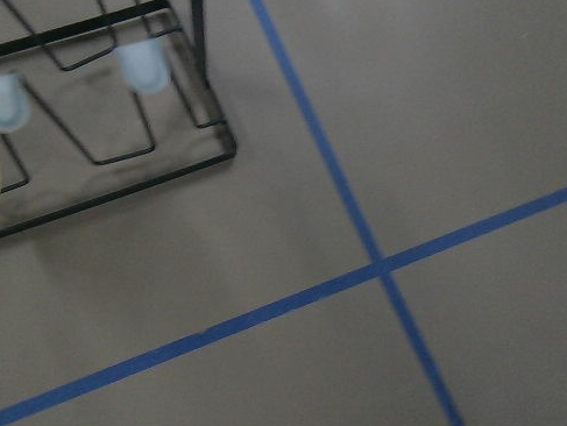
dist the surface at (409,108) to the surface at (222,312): 21.3 cm
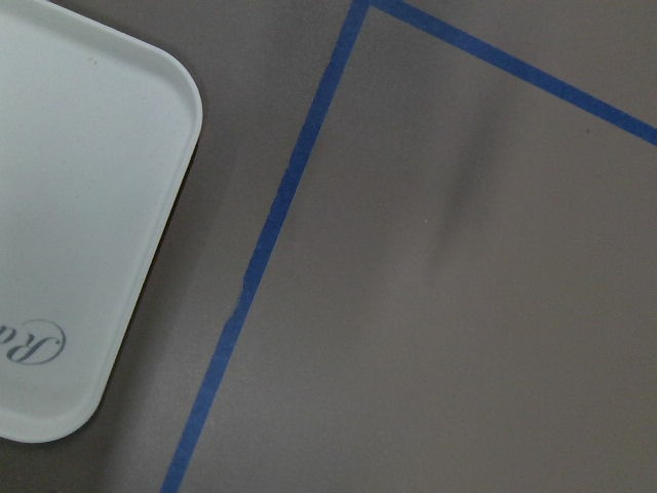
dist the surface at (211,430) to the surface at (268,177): 15.5 cm
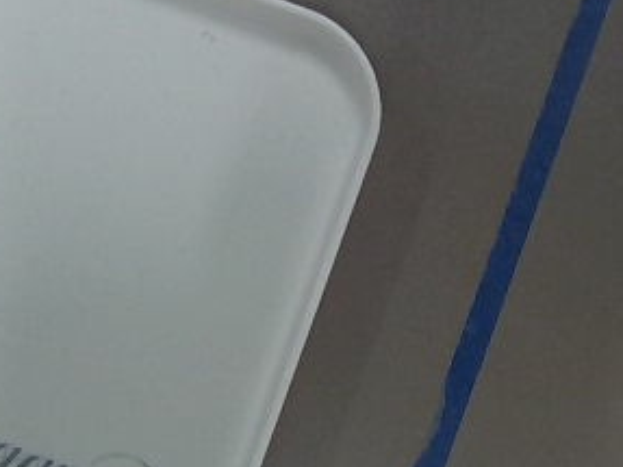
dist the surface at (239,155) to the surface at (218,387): 7.9 cm
